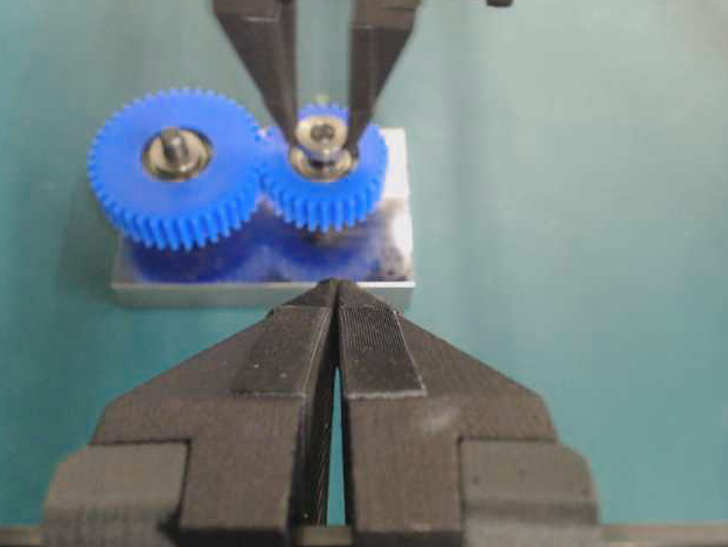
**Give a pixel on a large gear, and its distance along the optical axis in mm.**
x=174, y=165, 341 millimeters

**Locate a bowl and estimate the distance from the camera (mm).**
I can't answer that: there isn't a bowl in the photo.

